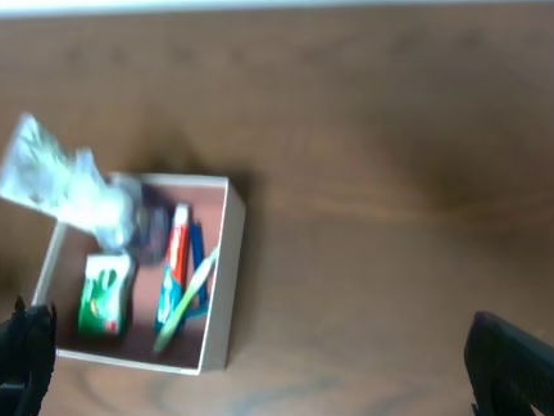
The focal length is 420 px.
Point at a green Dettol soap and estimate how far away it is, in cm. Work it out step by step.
Position in the image: (101, 313)
Edge pixels: (83, 292), (125, 296)
Span in the image = sqrt((125 - 83)**2 + (296 - 292)**2) = 42 px
Physical span ~ 4.9 cm
Distance from the camera = focal length * physical span / span in the image = 420 * 4.9 / 42 = 49.0 cm
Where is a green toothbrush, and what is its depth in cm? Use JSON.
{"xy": [201, 274], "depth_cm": 47.5}
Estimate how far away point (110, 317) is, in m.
0.46
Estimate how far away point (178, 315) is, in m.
0.46
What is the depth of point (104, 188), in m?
0.41
